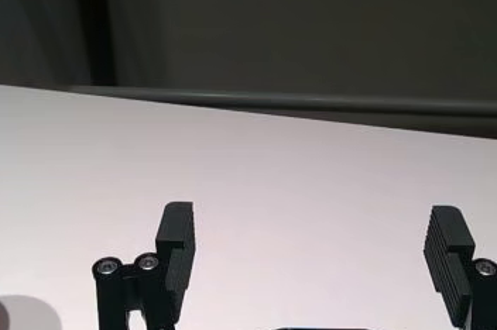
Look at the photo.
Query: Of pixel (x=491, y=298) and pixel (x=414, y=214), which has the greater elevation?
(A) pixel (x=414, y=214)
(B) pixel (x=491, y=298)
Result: (B)
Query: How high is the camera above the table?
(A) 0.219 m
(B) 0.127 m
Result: (A)
